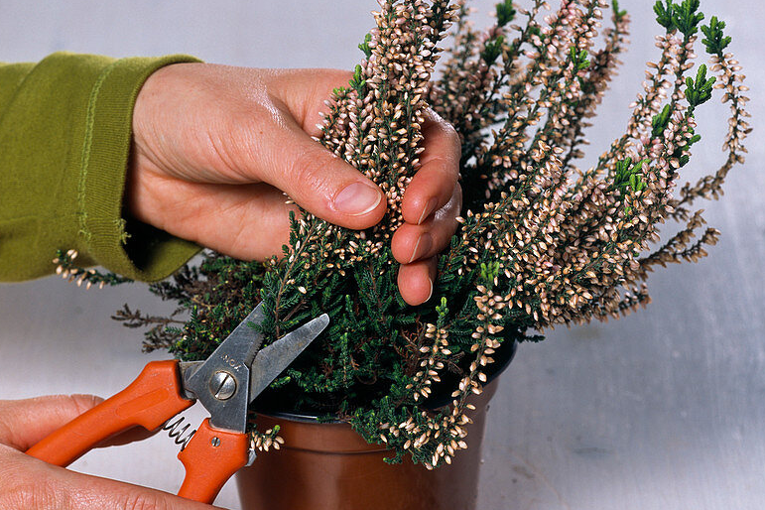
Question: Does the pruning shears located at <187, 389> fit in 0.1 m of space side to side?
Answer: Yes

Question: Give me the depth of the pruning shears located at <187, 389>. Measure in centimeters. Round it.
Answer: About 71 cm

